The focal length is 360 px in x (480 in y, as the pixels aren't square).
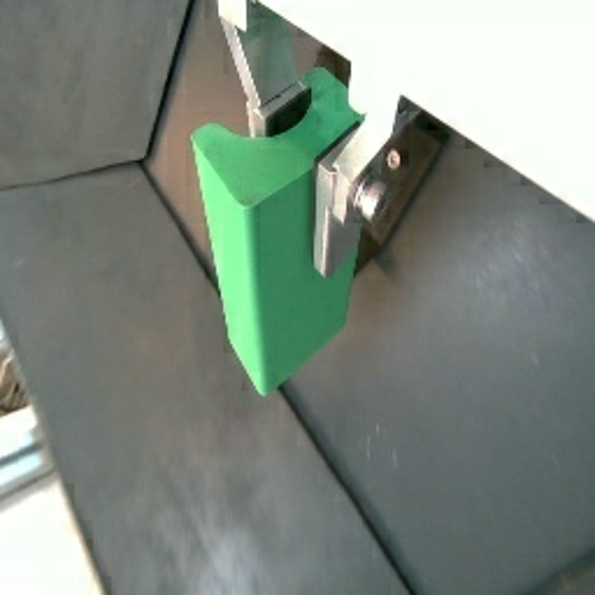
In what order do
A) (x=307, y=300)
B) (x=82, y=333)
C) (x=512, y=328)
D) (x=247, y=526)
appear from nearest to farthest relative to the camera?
(x=307, y=300) → (x=512, y=328) → (x=247, y=526) → (x=82, y=333)

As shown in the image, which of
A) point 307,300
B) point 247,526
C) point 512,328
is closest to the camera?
point 307,300

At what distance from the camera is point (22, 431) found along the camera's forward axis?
406mm

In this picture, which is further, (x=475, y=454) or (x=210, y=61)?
(x=210, y=61)

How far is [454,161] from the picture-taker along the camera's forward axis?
25.7 cm

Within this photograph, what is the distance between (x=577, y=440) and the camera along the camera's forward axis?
0.232m

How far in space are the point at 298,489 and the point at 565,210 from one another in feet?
0.858

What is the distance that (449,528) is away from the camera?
28.6 centimetres

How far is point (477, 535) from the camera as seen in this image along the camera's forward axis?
27.4cm

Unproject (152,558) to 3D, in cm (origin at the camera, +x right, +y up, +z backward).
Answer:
(-12.3, -17.5, -32.0)

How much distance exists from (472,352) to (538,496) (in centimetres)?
8.4

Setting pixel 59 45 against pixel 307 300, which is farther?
pixel 59 45

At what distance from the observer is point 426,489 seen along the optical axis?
29.3 cm

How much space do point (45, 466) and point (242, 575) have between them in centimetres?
25.2

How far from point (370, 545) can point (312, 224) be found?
26.4 cm

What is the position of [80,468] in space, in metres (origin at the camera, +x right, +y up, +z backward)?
(-0.205, -0.125, -0.349)

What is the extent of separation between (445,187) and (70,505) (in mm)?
396

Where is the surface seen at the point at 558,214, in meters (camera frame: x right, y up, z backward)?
(0.169, 0.039, -0.226)

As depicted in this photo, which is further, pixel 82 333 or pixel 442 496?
pixel 82 333

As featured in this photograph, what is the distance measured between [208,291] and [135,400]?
4.40 inches

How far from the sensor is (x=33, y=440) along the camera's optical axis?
0.404 meters

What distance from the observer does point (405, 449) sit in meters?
0.301

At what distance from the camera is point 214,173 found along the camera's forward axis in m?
0.119
